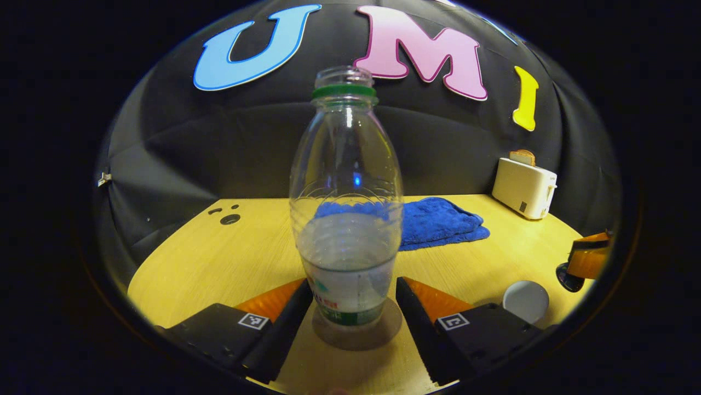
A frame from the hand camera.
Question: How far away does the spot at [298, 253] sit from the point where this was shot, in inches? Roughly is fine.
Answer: 10 inches

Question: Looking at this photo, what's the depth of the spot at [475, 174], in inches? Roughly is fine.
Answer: 17 inches

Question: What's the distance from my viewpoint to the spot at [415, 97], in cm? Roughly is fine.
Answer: 30 centimeters

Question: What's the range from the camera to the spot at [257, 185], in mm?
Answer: 403 millimeters

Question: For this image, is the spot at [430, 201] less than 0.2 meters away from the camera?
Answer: Nope

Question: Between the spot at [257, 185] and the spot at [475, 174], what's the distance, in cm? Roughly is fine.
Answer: 61 centimeters

